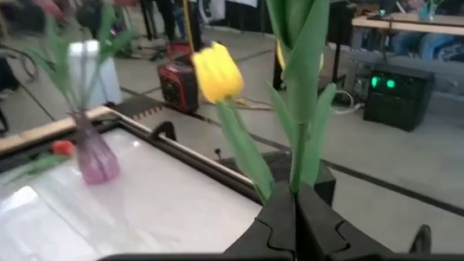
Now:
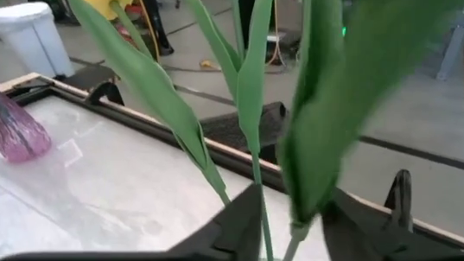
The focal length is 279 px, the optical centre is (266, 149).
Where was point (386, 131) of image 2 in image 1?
[412, 181]
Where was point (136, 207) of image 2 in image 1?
[187, 232]
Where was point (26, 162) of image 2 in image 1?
[99, 185]
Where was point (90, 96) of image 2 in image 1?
[153, 133]
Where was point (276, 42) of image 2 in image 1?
hidden
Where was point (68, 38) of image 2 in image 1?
[120, 69]
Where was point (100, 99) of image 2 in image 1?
[159, 135]
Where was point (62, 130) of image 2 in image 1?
[127, 159]
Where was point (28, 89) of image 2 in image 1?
[102, 121]
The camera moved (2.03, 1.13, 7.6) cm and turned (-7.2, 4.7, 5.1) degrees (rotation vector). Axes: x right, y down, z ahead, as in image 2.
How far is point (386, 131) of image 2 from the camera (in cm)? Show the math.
In image 1: (412, 181)
Lens distortion: small
Corrected for the turn = (412, 181) rotated by (7.2, -4.7, -5.1) degrees = (384, 134)
Disparity in y = 134 - 131 = 3 px, too small to triangulate
Depth: about 188.9 cm
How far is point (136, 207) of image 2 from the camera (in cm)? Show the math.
In image 1: (187, 232)
Lens distortion: small
Corrected for the turn = (187, 232) rotated by (7.2, -4.7, -5.1) degrees = (171, 204)
Disparity in x = 171 - 136 = 35 px
Pixels from centre = 171 - 266 = -95 px
Depth = (focal length * move right - pixels from centre * move ahead) / disparity = (279 * 2.03 - (-95) * 7.6) / 35 = (566.37 - (-722)) / 35 = 1288.37 / 35 = 36.8 cm
